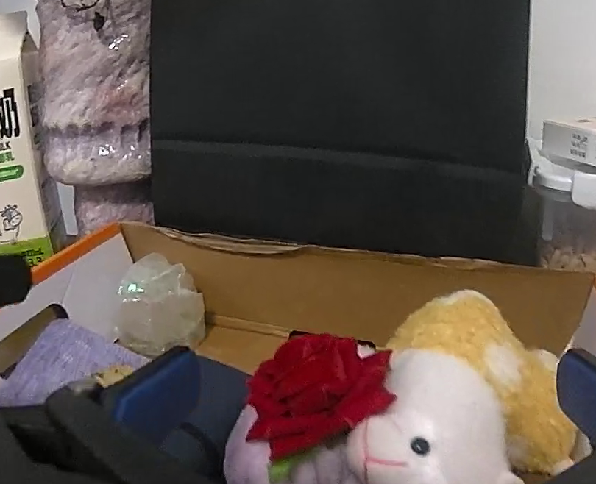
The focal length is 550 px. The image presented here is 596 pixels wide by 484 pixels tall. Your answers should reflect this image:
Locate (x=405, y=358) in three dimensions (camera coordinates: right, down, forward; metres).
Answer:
(0.041, 0.045, 0.206)

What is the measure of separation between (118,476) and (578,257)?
11.63 inches

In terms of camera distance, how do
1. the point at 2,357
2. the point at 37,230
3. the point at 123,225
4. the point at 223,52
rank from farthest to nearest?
the point at 37,230 → the point at 123,225 → the point at 223,52 → the point at 2,357

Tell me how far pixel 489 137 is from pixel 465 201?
4.0 centimetres

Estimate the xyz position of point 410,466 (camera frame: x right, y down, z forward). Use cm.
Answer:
(3.4, 7.2, 16.2)

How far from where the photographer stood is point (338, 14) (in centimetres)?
29.6

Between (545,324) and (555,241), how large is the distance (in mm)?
50

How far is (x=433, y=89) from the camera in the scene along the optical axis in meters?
0.285

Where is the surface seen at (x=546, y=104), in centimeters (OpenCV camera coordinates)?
(18.2, -10.2, 36.7)

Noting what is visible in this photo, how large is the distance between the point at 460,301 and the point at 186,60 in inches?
9.46

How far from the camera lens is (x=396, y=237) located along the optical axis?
0.324m

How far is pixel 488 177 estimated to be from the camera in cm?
28.7

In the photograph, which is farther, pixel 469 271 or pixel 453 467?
pixel 469 271

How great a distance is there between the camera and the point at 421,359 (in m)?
0.201

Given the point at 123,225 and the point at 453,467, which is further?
the point at 123,225

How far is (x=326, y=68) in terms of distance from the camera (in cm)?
31.0

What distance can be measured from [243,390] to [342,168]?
0.141 meters

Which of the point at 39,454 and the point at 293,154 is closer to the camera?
the point at 39,454

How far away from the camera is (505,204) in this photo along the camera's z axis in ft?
0.945

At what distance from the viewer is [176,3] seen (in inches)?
13.25

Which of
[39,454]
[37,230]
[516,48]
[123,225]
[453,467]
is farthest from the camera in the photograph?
[37,230]

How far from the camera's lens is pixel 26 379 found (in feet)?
0.888

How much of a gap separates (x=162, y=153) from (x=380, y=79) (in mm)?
166
